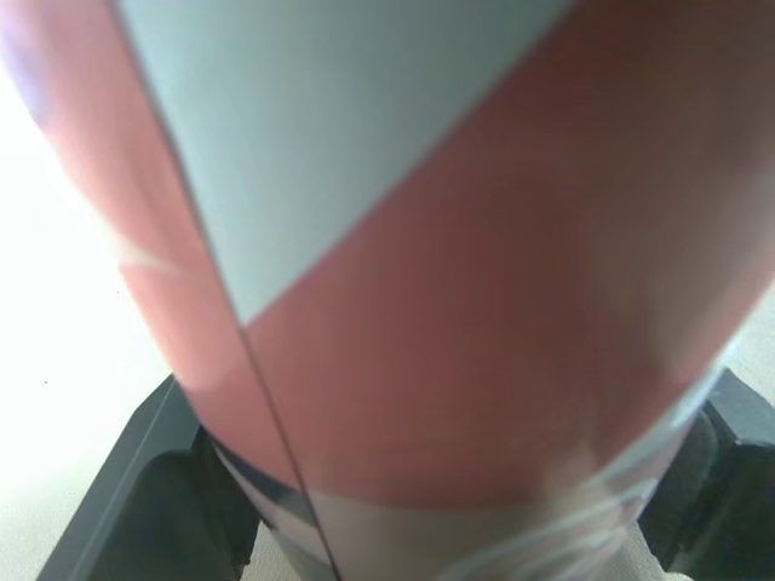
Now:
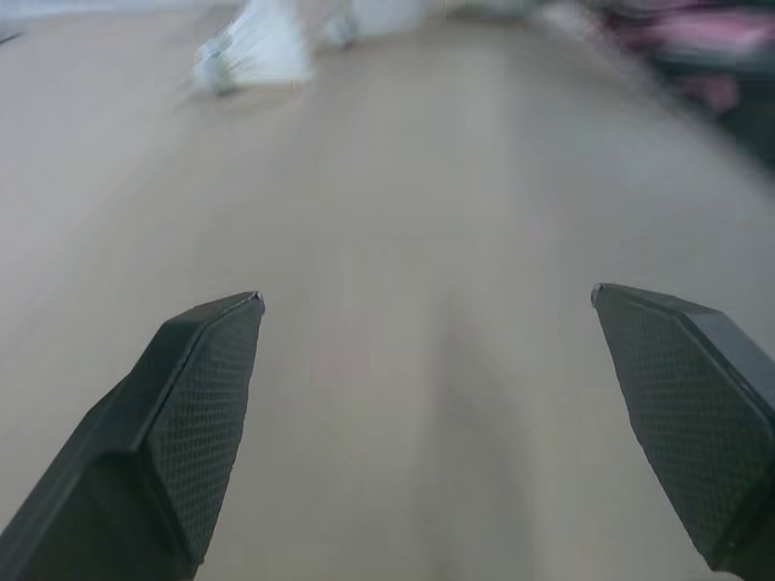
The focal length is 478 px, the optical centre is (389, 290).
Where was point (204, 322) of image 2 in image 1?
on the gripper
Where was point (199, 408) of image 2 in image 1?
on the gripper
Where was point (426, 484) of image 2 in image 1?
out of view
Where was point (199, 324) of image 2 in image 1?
on the gripper
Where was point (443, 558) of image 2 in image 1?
out of view
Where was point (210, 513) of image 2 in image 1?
on the gripper
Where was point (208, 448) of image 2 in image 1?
on the gripper
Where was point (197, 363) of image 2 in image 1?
on the gripper
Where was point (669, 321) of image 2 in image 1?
on the gripper
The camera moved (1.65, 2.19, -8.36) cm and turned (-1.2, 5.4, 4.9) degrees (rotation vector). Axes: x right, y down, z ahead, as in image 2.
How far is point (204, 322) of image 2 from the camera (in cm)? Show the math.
Match in image 1: it moves with the camera, so can't triangulate
Depth by eye ≈ 7.3 cm
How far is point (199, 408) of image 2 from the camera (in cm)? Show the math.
Match in image 1: it moves with the camera, so can't triangulate
Depth by eye ≈ 6.8 cm
